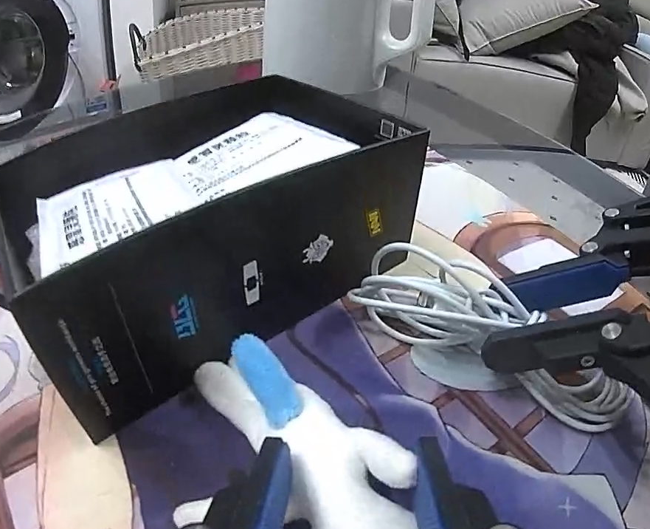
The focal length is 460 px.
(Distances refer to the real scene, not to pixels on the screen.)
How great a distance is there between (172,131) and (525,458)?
0.23 m

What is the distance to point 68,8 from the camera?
0.98 meters

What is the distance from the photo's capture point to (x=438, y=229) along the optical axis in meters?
0.27

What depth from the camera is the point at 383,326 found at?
0.650 ft

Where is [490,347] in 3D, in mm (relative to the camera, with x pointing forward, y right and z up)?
(154, 60, -29)

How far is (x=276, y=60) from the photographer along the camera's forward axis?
0.48m

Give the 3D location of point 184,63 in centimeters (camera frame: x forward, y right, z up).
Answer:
(98.2, -33.7, 49.0)

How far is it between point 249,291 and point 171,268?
38mm

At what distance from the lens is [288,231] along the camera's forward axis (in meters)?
0.17

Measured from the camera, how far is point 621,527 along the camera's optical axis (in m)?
0.12

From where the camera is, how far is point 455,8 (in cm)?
122.6

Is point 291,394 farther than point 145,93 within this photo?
No

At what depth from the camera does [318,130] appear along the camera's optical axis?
222mm

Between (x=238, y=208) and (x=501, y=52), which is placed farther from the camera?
(x=501, y=52)

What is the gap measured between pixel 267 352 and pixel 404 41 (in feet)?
1.39

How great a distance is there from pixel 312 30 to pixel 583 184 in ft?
1.02

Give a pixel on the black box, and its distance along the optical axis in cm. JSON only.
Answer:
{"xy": [237, 256], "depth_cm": 15.6}

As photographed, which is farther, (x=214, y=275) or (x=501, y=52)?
(x=501, y=52)
